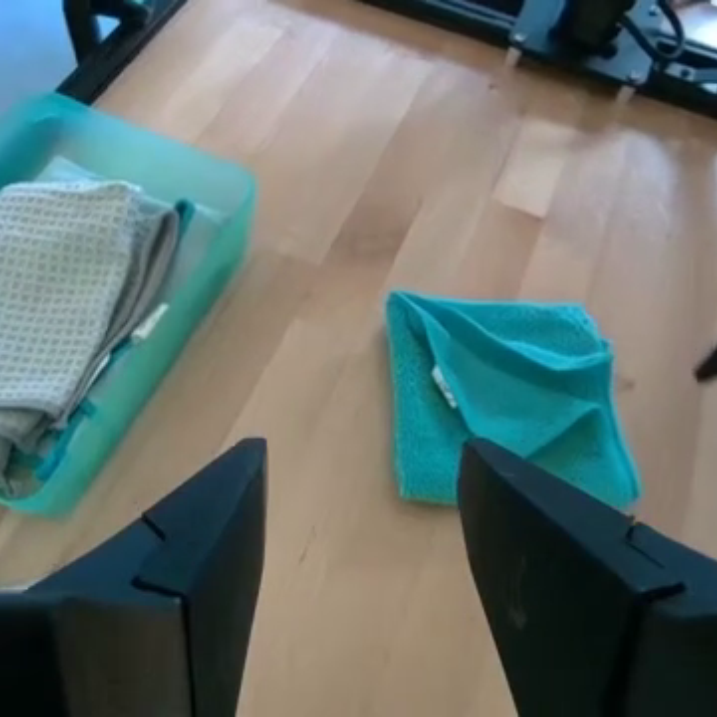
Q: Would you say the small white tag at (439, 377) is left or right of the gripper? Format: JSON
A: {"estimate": "right"}
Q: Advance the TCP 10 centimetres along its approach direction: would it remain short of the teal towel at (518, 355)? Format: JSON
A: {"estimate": true}
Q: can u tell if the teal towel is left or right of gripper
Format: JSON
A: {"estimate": "right"}
